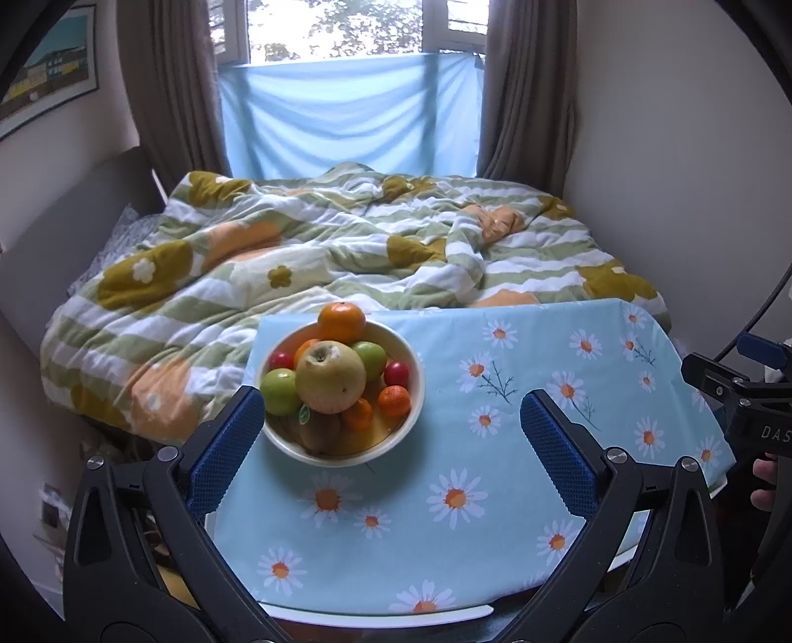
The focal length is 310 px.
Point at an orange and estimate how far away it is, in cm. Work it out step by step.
Pixel: (342, 322)
Endpoints: (318, 318), (364, 326)
Apparent span = √((364 - 318)² + (326 - 318)²) = 47 px
Physical span ≈ 5.6 cm
Depth = focal length · physical span / apparent span = 310 · 5.6 / 47 = 36.9 cm
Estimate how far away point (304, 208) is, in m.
0.92
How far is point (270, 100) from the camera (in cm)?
116.3
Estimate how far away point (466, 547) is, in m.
0.22
